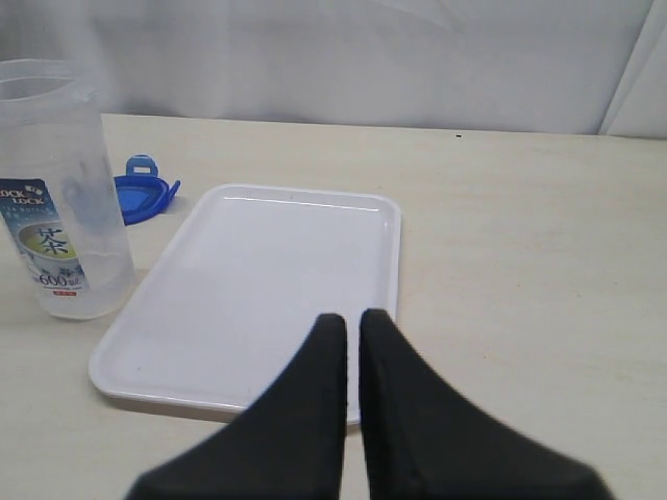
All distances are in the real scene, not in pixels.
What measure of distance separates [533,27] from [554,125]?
137 millimetres

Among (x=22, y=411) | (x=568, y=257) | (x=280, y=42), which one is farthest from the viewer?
(x=280, y=42)

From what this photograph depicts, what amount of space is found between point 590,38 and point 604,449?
0.49 m

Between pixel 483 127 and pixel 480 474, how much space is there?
2.261ft

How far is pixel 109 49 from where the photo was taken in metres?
0.69

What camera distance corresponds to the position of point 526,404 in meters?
0.33

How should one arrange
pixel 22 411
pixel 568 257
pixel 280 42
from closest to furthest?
1. pixel 22 411
2. pixel 568 257
3. pixel 280 42

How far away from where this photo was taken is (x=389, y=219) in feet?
1.65

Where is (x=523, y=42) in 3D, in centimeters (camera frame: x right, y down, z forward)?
(23.0, -22.6, 62.3)

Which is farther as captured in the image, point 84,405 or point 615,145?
point 615,145

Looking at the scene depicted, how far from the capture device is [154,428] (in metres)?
0.31

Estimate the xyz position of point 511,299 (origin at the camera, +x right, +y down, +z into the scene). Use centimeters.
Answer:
(14.3, 5.6, 41.3)

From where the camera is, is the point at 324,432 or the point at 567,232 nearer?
the point at 324,432

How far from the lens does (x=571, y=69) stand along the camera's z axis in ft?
2.09

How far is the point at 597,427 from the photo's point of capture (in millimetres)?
317

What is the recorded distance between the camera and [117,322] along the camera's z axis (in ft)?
1.23

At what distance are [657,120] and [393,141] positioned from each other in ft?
1.10

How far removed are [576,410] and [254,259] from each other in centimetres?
26.7

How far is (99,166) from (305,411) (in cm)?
31.2

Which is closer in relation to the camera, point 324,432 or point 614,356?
point 324,432

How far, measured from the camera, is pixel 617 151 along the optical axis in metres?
0.66

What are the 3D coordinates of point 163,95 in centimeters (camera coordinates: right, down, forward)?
(-23.5, -18.7, 71.7)

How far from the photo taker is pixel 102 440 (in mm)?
303
